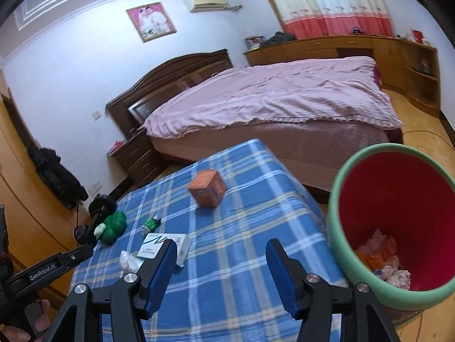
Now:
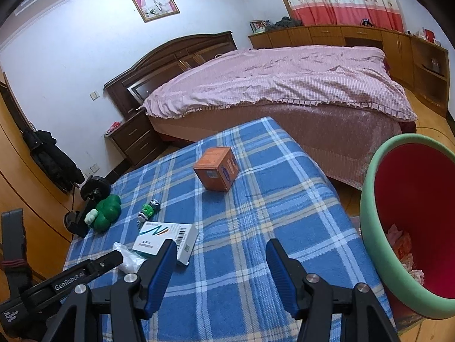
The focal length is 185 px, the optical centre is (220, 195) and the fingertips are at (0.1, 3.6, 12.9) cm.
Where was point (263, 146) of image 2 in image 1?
[247, 167]
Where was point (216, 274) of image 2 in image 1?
[205, 273]
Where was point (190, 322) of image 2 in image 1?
[183, 312]
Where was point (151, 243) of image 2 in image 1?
[153, 250]
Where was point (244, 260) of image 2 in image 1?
[227, 261]
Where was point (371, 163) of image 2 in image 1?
[337, 175]
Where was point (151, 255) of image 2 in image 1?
[152, 258]
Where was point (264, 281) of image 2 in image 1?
[242, 277]
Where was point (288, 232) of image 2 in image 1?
[263, 238]
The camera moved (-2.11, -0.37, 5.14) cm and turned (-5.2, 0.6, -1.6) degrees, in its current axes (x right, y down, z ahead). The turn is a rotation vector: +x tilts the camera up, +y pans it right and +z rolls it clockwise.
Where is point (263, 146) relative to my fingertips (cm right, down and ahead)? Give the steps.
In image 1: (247, 167)
Lens distortion: too large to triangulate
Depth ≈ 30.5 cm
Right of the camera ≈ 7.4 cm
Down from the camera ≈ -8.5 cm
From the fingertips = (right, down, depth) - fingertips = (7.4, -8.5, 30.5) - (0.1, 3.6, 12.9) = (7.3, -12.1, 17.6) cm
Is that point where the fingertips would close? no
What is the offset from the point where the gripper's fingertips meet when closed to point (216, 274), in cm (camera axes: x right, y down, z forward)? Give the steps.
In image 1: (205, 273)
Lens distortion: small
Corrected for the turn = (205, 273) rotated by (5.2, -0.6, 1.6) degrees = (202, 254)
Parallax in y = 254 - 274 = -20 px
Pixels from centre = 254 - 195 = 59 px
Depth = (focal length * move down - pixels from centre * move ahead) / parallax = (185 * (-0.37) - 59 * 5.14) / (-20) = (-68.45 - 303.26) / (-20) = -371.71 / (-20) = 18.6 cm
Right of the camera ≈ -0.4 cm
Down from the camera ≈ 8.4 cm
From the fingertips = (right, down, depth) - fingertips = (-0.4, 8.4, 18.6) - (0.1, 3.6, 12.9) = (-0.5, 4.8, 5.7) cm
Is that point where the fingertips would close? no
